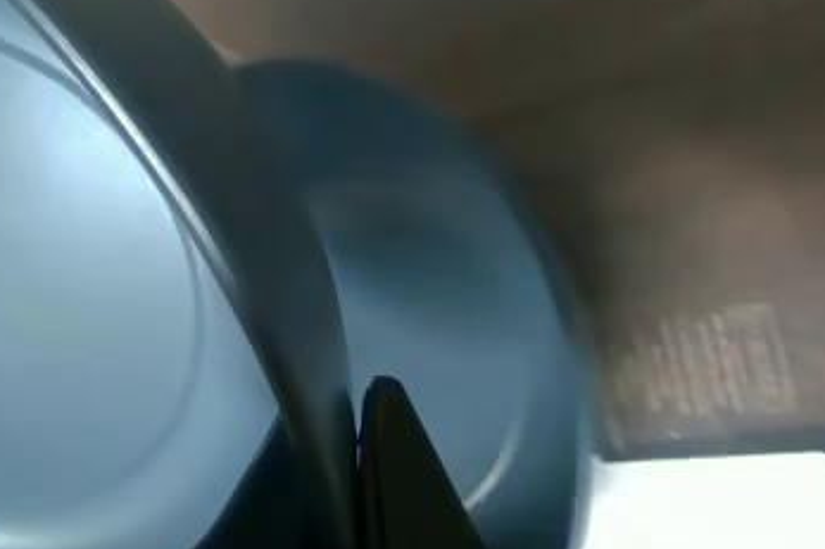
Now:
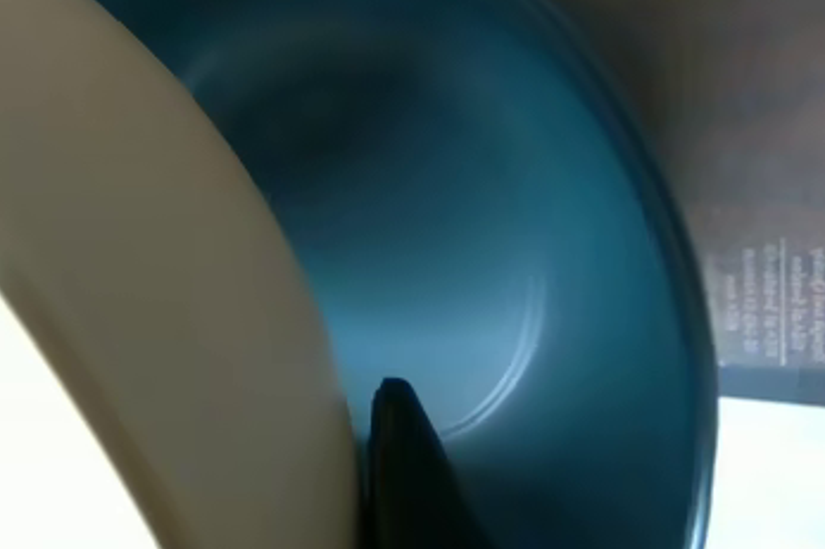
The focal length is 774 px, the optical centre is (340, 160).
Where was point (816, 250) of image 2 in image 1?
[714, 315]
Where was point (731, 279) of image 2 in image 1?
[655, 346]
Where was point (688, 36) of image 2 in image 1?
[592, 161]
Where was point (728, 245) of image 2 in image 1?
[649, 319]
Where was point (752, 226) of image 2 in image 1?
[664, 301]
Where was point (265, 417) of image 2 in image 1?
moved
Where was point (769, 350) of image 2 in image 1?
[697, 406]
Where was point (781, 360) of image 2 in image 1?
[708, 413]
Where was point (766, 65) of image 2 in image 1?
[650, 174]
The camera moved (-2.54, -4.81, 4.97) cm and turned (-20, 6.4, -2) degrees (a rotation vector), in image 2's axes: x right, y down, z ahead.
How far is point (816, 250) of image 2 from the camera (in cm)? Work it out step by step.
Match in image 1: (714, 315)
Lens distortion: small
With the camera's turn undone = (714, 315) rotated by (20, -6.4, 2) degrees = (608, 52)
Disparity in x = 608 - 816 = -208 px
Pixels from centre = 608 - 340 = 268 px
Depth = (focal length * move right - pixels from centre * move ahead) / disparity = (774 * (-2.54) - 268 * 4.97) / (-208) = (-1965.96 - 1331.96) / (-208) = -3297.92 / (-208) = 15.9 cm
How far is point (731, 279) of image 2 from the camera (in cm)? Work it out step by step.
Match in image 1: (655, 346)
Lens distortion: small
With the camera's turn undone = (655, 346) rotated by (20, -6.4, 2) degrees = (550, 79)
Disparity in y = 79 - 279 = -200 px
Pixels from centre = 79 - 160 = -81 px
Depth = (focal length * move down - pixels from centre * move ahead) / disparity = (774 * (-4.81) - (-81) * 4.97) / (-200) = (-3722.94 - (-402.57)) / (-200) = -3320.37 / (-200) = 16.6 cm
